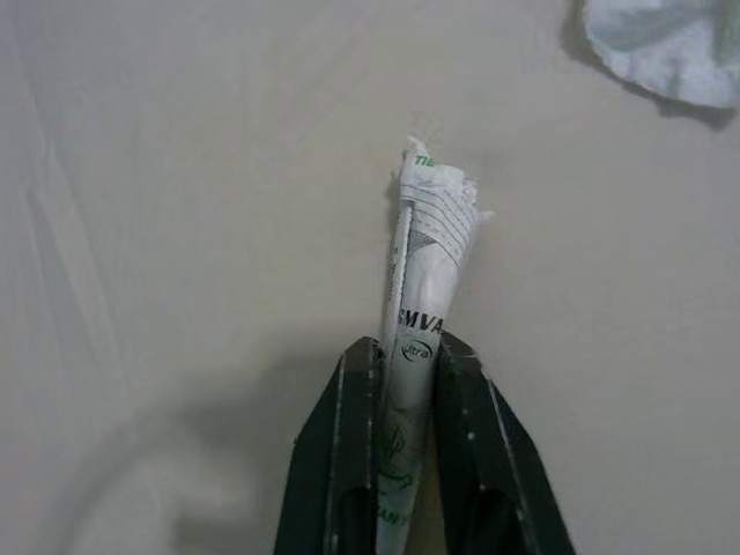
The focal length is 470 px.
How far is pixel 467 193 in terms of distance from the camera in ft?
0.365

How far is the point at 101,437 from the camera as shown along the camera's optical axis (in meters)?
0.138

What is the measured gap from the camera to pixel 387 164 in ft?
0.423

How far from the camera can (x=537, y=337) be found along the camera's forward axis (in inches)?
4.12

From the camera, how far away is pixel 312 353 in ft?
0.400

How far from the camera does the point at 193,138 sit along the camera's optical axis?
15.9cm

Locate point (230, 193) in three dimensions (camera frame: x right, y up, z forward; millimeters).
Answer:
(-44, 26, 146)

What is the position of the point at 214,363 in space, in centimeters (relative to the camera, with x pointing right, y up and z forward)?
(-4.4, -2.4, 13.1)

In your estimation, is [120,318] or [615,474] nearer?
[615,474]

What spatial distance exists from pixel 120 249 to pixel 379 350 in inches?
4.08

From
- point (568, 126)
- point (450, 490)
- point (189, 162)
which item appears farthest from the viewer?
point (189, 162)

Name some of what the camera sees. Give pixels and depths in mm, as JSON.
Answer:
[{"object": "rolled paper wrapper", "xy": [427, 266], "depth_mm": 105}]

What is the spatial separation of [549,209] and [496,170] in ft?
0.054

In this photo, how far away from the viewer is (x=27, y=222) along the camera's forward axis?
17.2cm

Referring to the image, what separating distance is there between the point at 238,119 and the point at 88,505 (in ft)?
0.407

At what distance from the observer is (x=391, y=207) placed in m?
0.125

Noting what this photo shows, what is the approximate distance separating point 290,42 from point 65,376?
13.1 cm

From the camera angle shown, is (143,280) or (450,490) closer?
(450,490)
